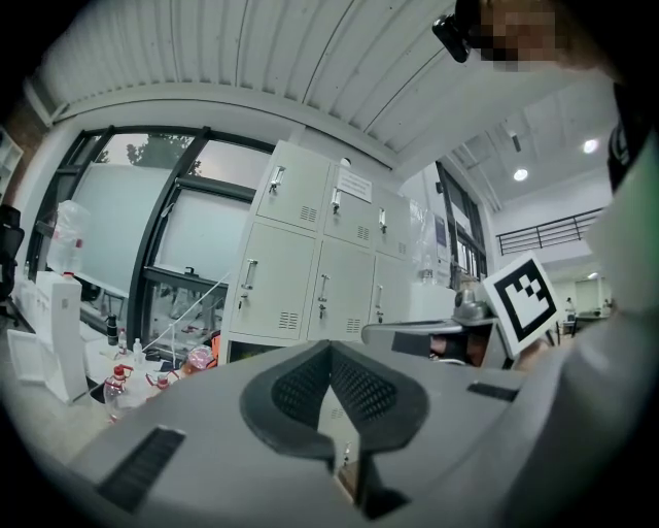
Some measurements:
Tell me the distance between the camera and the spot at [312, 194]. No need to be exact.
about 69 centimetres
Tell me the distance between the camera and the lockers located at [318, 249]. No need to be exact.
about 66 centimetres
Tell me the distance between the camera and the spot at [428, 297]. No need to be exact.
about 85 centimetres
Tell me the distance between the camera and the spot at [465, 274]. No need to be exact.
about 198 centimetres
